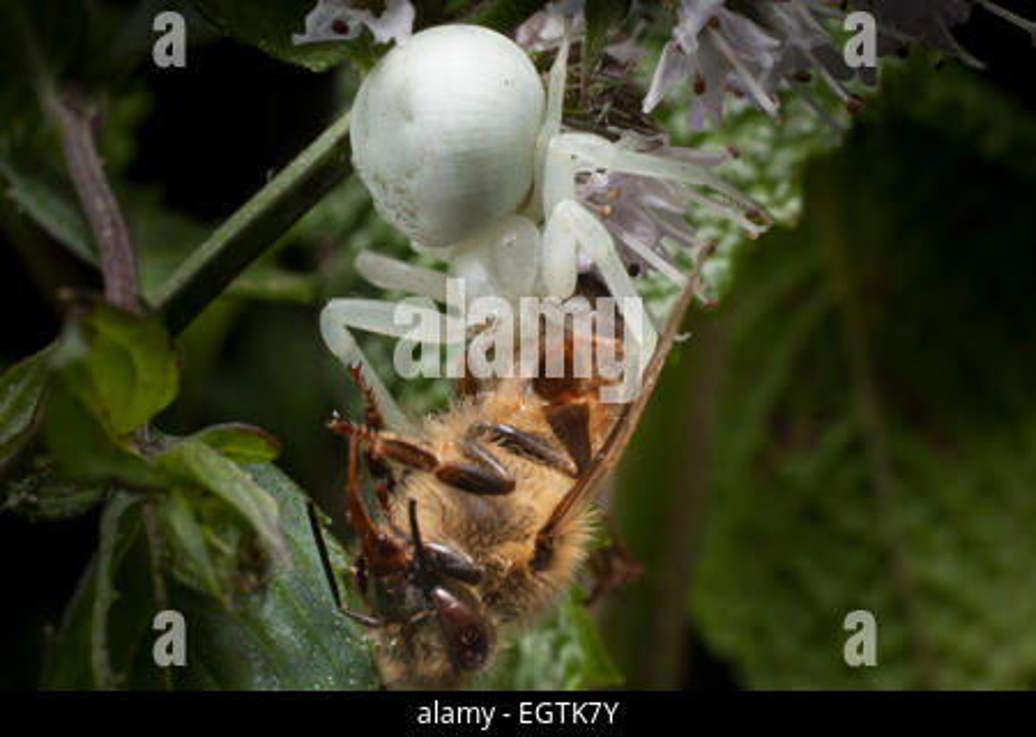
The object referred to as the bee at x=477, y=512 is roughly 0.015 m long.
Measured across, the white crab spider comes to 0.011 m.
